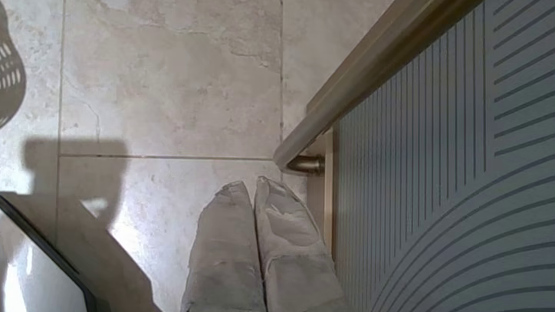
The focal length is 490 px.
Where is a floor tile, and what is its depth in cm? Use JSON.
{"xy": [173, 0], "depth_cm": 74.2}
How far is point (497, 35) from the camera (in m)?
0.295
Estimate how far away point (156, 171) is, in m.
0.727
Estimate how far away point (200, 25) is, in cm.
74.1
